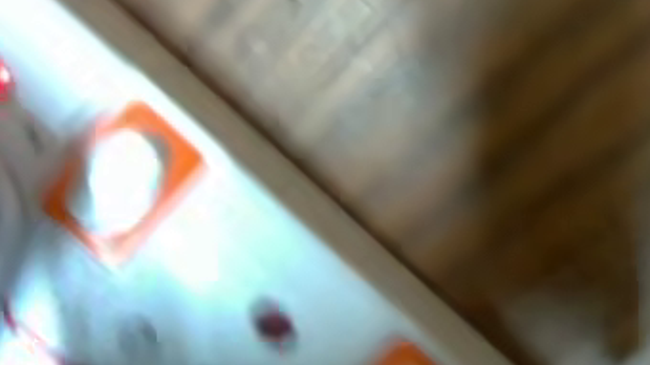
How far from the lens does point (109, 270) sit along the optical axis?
0.10m

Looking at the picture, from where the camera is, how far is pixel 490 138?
0.339 feet

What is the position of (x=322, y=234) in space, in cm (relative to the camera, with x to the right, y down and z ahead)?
(0.0, 0.8, 9.6)

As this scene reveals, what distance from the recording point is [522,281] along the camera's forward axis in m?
0.11

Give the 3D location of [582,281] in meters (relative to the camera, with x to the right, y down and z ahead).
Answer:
(0.046, 0.018, 0.105)

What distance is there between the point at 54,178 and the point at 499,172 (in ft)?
0.23

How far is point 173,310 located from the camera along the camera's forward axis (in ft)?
0.31

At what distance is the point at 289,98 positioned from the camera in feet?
0.36

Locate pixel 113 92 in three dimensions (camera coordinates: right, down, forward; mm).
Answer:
(-30, -13, 94)

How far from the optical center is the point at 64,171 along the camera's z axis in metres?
0.09

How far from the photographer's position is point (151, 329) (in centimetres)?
9.6

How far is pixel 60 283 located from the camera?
0.316 ft

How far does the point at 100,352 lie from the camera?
0.321ft

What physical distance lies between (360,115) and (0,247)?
0.186 feet

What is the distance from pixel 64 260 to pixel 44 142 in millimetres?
17

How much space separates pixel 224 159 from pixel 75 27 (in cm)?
2.9

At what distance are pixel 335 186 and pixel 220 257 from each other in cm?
2.7
